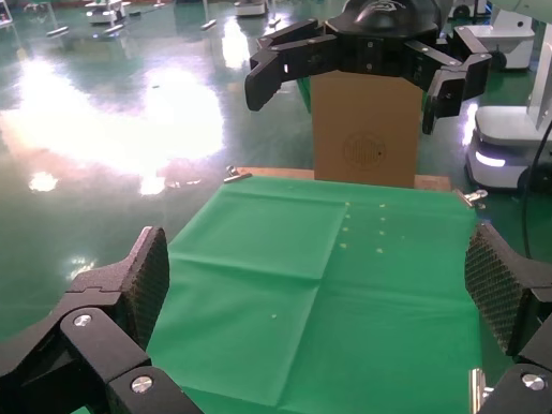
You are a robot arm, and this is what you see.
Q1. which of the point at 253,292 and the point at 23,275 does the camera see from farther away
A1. The point at 23,275 sits farther back.

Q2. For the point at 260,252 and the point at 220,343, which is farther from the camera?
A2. The point at 260,252 is the farther one.

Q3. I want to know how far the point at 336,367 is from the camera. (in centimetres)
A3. The point at 336,367 sits about 66.2 cm away.

